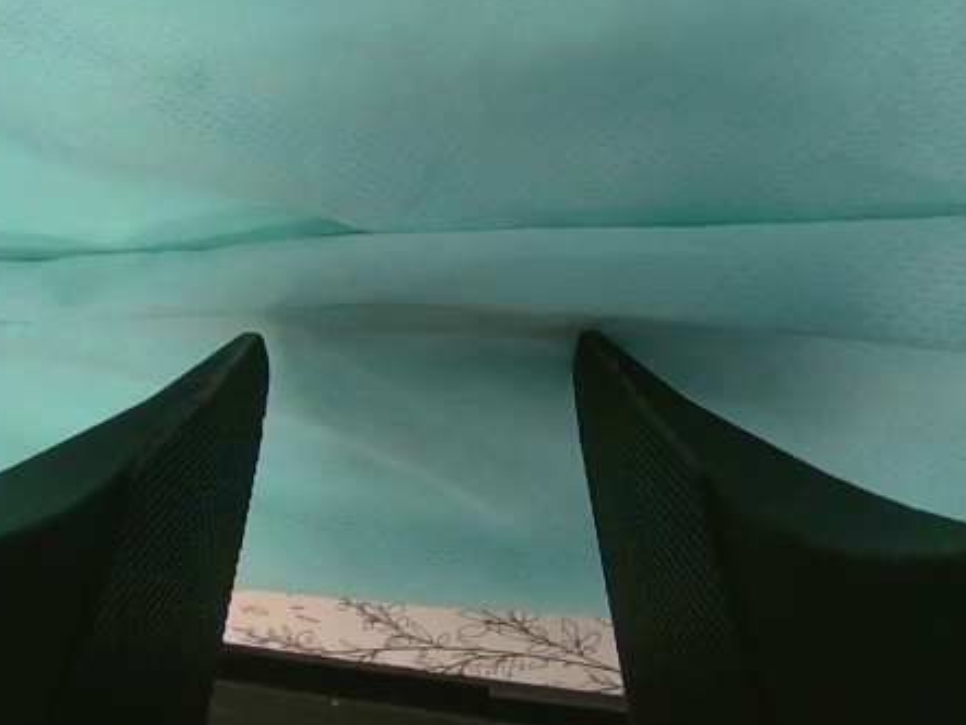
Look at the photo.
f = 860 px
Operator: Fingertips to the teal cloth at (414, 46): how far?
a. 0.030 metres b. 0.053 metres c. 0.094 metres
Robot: b
